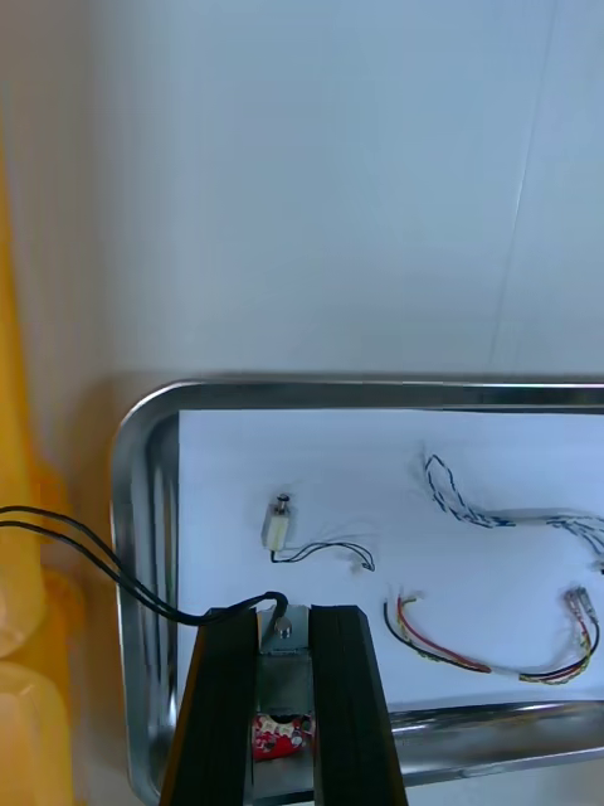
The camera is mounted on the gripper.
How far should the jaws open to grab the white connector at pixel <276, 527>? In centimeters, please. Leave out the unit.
1.3
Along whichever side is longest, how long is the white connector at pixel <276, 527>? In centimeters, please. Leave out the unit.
3.0
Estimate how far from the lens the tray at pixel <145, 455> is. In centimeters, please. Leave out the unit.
22.1
